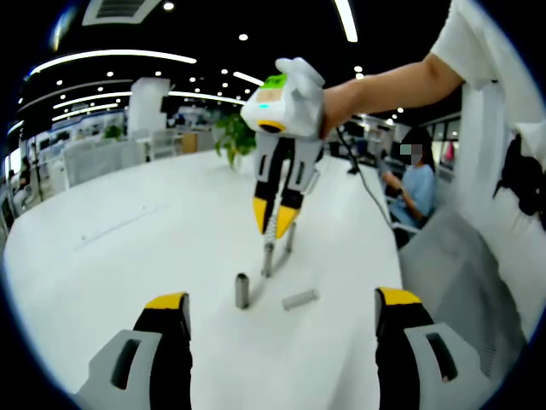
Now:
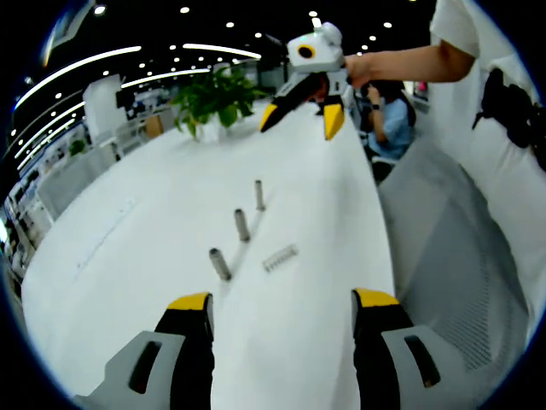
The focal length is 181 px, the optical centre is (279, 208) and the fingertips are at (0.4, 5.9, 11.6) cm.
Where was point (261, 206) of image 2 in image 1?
[289, 247]
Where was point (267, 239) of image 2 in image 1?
[290, 280]
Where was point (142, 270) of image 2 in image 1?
[153, 271]
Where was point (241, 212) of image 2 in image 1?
[272, 247]
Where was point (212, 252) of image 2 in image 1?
[239, 276]
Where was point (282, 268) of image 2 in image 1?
[301, 309]
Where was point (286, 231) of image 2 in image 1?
[309, 276]
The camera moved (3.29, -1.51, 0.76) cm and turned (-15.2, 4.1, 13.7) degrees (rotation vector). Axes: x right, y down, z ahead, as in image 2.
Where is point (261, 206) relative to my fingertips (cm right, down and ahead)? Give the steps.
Match in image 1: (289, 247)
Lens distortion: small
Without the rotation = (289, 247) rotated by (15.2, -4.1, -13.7) degrees = (279, 197)
Disparity in x = 279 - 261 = 18 px
Pixels from centre = 279 - 279 = 0 px
Depth = (focal length * move right - pixels from centre * move ahead) / disparity = (181 * 3.29 - 0 * 0.76) / 18 = (595.49 - 0) / 18 = 595.49 / 18 = 33.1 cm
Right of the camera: about -3.2 cm
Down from the camera: about -0.5 cm
From the fingertips = (right, down, depth) - fingertips = (-3.2, -0.5, 33.1) - (0.4, 5.9, 11.6) = (-3.6, -6.4, 21.5) cm
If I closed now, would that point be between the fingertips? no
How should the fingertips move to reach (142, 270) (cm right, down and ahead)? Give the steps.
Match in image 1: (153, 271)
Lens distortion: too large to triangulate
Depth by eye: about 22.3 cm
Right of the camera: about -22.4 cm
Down from the camera: about 10.1 cm
From the fingertips = (right, down, depth) - fingertips = (-22.4, 10.1, 22.3) - (0.4, 5.9, 11.6) = (-22.8, 4.2, 10.7) cm
If I closed now, would that point be between the fingertips? no
